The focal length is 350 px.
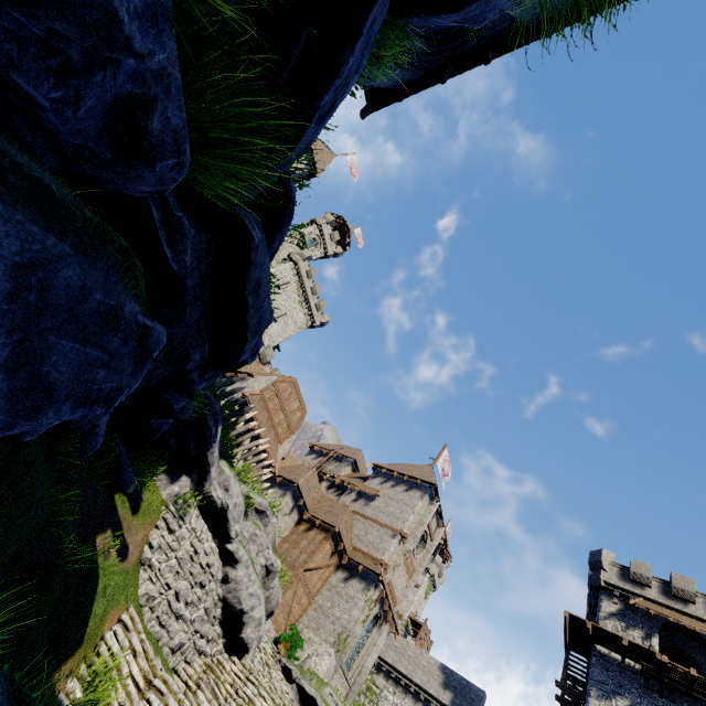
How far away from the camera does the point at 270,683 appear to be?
16344 millimetres

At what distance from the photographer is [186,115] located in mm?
2693

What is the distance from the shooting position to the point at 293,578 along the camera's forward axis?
22688 millimetres

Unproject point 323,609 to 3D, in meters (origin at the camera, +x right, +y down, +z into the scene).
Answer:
(-1.95, 17.13, 23.58)

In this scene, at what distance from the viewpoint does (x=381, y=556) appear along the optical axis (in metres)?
26.1

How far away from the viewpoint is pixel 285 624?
2222 cm

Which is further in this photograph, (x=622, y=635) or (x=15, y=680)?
(x=622, y=635)

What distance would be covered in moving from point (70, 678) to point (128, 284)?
8.55 m

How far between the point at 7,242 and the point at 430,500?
33.6 metres

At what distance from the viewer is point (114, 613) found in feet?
27.2

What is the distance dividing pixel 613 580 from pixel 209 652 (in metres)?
31.7

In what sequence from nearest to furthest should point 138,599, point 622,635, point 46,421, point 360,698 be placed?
point 46,421 → point 138,599 → point 622,635 → point 360,698

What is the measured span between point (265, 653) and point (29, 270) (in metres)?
22.1

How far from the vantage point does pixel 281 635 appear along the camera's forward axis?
19.6 m

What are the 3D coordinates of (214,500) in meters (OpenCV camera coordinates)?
(-4.63, 4.92, 11.80)

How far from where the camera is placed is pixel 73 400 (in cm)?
214

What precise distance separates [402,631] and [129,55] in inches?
2879

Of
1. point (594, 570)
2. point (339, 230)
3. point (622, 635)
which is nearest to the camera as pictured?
point (622, 635)

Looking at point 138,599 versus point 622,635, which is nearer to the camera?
point 138,599

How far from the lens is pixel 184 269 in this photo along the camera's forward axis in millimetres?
4438

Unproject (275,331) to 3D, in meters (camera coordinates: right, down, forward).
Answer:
(-10.76, -2.98, 48.84)

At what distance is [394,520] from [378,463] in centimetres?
678

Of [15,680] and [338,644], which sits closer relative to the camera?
[15,680]
